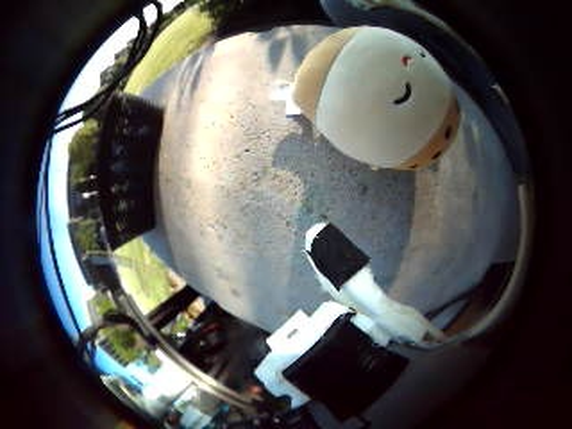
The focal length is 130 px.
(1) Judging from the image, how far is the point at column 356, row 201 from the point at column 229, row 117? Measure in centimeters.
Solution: 19.2 centimeters
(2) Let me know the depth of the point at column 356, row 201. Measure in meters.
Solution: 0.132 meters
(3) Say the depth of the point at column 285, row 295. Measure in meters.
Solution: 0.188 meters
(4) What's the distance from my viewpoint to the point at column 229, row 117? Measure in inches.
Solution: 6.0 inches
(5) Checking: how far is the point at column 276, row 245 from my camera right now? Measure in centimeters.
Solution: 17.1 centimeters
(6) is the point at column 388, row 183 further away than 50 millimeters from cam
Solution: Yes
